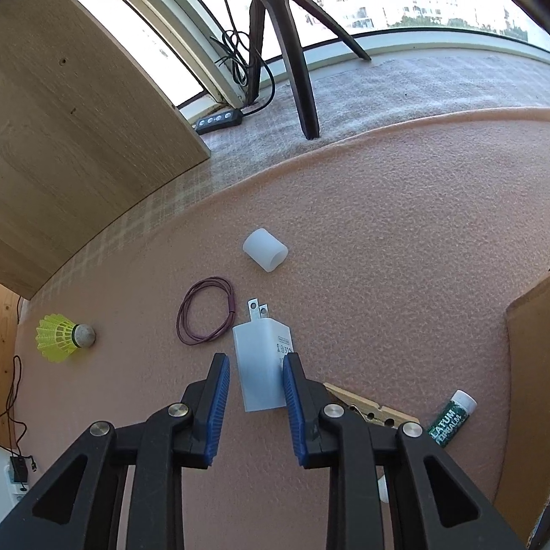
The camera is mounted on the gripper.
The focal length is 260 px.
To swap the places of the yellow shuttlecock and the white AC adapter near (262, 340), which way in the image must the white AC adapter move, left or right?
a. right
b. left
b.
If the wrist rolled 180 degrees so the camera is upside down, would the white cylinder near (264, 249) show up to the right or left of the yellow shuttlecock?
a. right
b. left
b.
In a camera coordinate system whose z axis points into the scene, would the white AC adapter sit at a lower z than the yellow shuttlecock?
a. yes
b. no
a.
